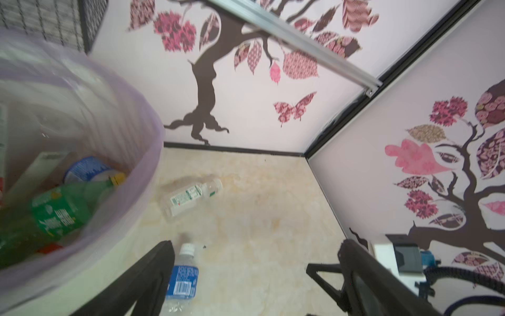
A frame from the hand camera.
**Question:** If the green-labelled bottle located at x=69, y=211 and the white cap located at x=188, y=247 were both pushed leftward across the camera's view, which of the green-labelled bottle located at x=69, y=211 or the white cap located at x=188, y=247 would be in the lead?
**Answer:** The green-labelled bottle.

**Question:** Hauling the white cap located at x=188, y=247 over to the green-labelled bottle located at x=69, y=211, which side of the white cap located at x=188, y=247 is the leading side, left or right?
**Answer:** Left.

